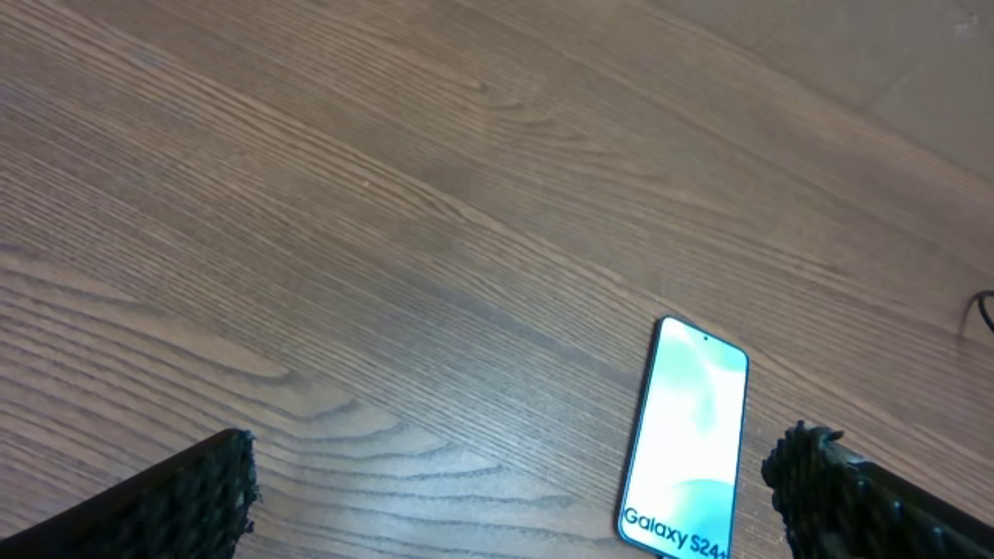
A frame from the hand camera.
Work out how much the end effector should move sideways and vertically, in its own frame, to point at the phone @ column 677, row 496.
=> 11.2 cm right, 18.7 cm down
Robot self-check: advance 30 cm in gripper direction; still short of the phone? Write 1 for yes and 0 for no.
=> 0
